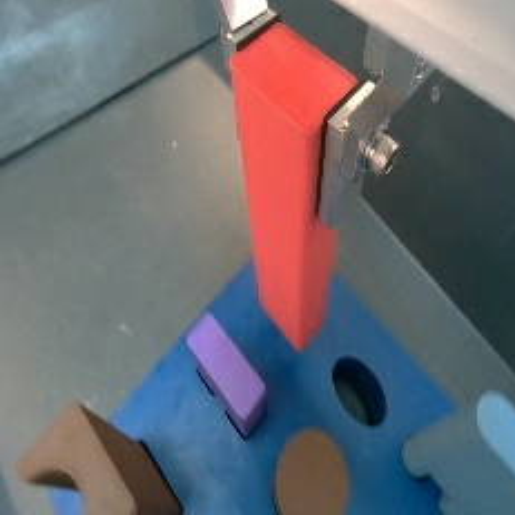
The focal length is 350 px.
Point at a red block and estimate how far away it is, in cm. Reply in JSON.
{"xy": [284, 88], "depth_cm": 11.6}
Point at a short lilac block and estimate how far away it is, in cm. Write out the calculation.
Position in the image: (221, 364)
Opposite edges: (211, 385), (246, 362)
Span in pixels = √((246 - 211)² + (385 - 362)²) = 42 px
Physical span ≈ 2.5 cm
Distance from the camera = focal length × physical span / span in pixels = 350 × 2.5 / 42 = 20.8 cm
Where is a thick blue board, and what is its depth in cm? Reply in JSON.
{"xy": [206, 460], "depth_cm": 23.8}
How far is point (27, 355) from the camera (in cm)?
30.9
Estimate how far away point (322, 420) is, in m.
0.253
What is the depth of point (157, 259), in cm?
35.4
